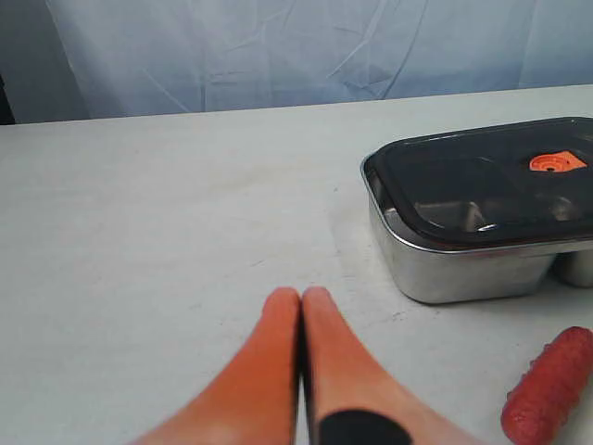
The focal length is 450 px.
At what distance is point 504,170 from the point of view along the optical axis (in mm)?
353

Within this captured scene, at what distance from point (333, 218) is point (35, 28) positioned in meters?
0.536

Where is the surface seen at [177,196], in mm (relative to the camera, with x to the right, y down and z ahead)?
(-126, -6, 487)

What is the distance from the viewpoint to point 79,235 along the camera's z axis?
438 millimetres

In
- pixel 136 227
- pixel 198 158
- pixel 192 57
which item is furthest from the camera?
pixel 192 57

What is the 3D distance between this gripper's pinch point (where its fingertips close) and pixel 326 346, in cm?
3.4

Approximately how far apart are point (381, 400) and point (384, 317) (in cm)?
27.9

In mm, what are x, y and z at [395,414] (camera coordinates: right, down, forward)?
(14, 30, 65)

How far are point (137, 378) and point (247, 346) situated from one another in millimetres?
255

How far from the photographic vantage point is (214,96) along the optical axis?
0.741 meters

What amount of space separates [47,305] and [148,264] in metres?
0.081

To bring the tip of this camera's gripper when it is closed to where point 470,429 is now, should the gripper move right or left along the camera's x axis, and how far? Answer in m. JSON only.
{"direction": "right", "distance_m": 0.100}

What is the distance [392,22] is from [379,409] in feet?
2.322

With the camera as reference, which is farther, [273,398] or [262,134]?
[262,134]

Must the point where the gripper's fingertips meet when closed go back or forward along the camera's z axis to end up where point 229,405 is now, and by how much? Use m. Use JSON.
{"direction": "back", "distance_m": 0.052}

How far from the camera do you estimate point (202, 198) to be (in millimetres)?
482

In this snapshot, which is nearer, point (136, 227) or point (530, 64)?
point (136, 227)

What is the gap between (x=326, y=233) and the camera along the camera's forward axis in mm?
423

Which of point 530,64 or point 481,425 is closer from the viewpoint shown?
point 481,425

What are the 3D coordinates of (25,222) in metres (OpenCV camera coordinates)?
(-0.269, 0.020, 0.461)

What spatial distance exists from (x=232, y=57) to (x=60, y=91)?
273 mm

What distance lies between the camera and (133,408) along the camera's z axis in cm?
28.8

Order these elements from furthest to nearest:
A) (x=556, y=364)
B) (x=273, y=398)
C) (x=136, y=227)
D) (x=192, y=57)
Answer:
(x=192, y=57)
(x=136, y=227)
(x=556, y=364)
(x=273, y=398)

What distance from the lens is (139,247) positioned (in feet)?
1.370

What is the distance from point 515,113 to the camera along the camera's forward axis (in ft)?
2.064

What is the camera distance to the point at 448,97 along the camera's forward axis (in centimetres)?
68.5

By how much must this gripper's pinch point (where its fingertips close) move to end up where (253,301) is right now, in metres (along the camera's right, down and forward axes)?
(-0.034, 0.046, 0.237)
